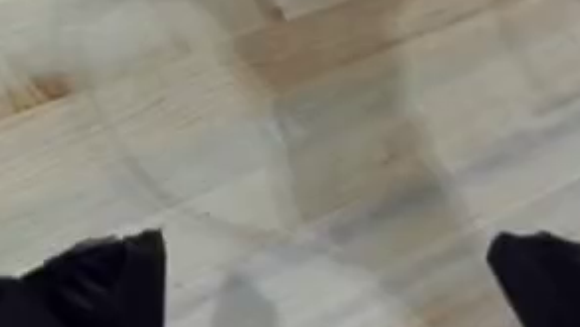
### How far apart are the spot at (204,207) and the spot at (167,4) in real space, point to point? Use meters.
0.141 m

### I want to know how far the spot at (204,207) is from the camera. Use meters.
0.469 m

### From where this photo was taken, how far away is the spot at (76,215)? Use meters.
0.433 m

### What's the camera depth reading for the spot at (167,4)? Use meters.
0.489 m

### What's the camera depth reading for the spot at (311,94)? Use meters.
0.520 m

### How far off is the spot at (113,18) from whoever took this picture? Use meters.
0.471 m

